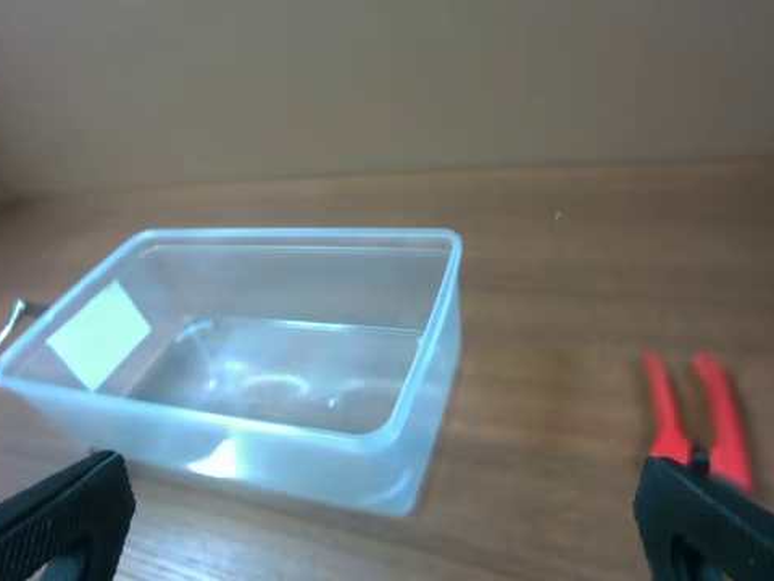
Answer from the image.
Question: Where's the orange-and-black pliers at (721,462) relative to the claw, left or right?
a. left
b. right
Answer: b.

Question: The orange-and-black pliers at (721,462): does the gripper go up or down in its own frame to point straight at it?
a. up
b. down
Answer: b.

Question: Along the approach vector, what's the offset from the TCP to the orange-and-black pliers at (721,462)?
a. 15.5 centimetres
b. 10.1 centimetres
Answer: a.

